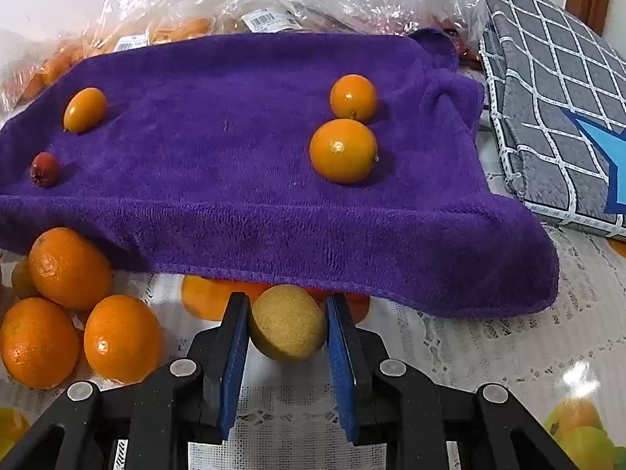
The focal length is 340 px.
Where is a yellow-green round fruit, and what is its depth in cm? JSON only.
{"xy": [288, 327], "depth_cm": 10.5}
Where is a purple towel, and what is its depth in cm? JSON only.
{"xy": [196, 177], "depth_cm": 19.3}
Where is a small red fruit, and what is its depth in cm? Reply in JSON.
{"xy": [45, 167], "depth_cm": 19.2}
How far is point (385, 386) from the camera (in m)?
0.074
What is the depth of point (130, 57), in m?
0.283
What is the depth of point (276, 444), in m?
0.101
